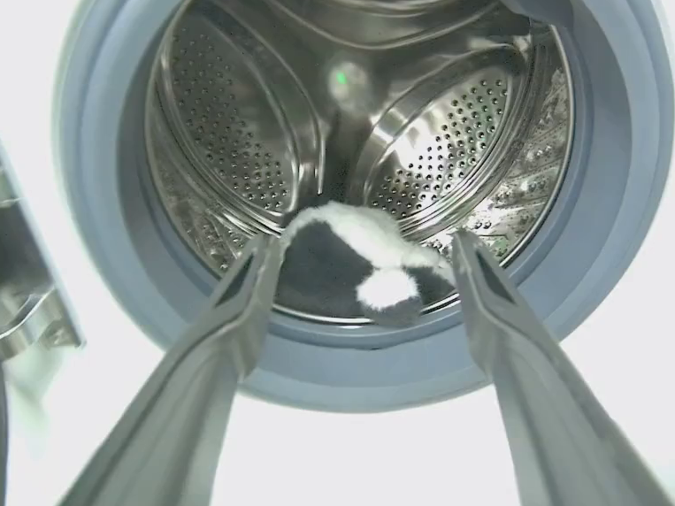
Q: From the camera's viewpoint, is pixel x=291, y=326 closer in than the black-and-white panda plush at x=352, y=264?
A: yes
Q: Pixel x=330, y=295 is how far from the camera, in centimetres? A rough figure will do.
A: 42
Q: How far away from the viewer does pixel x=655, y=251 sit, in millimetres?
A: 274
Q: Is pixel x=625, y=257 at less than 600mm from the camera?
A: yes
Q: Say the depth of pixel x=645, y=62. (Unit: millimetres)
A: 210
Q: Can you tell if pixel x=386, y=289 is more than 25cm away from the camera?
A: yes
